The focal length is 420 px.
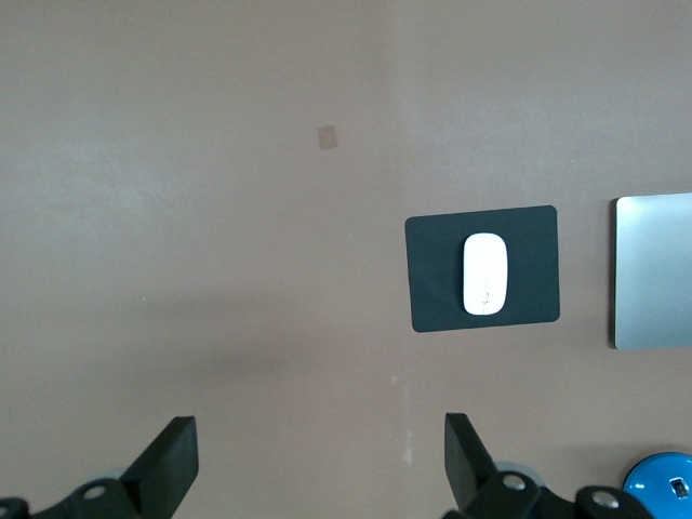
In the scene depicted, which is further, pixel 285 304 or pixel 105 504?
pixel 285 304

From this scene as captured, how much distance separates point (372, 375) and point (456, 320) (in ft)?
0.469

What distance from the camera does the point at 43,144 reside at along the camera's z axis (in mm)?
568

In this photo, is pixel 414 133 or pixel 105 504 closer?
pixel 105 504

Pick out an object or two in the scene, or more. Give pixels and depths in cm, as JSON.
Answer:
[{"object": "mouse", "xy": [486, 274], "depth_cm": 56.8}]

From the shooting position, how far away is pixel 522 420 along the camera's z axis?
1.977 feet

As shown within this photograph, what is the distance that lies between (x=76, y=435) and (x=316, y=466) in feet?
1.198

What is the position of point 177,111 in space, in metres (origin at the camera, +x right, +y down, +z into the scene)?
(-0.230, -0.204, 0.559)

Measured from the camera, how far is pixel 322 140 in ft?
1.836

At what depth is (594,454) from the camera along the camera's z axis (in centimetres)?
60.7

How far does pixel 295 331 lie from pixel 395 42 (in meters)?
0.408

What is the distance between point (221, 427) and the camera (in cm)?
61.5

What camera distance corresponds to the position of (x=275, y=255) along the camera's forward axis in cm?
58.1

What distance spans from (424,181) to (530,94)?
17.5 cm

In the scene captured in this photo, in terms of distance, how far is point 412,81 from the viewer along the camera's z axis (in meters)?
0.545

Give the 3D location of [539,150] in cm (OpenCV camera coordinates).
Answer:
(25.1, -15.0, 55.3)

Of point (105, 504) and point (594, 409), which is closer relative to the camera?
point (105, 504)

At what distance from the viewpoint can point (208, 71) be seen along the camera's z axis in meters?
0.551
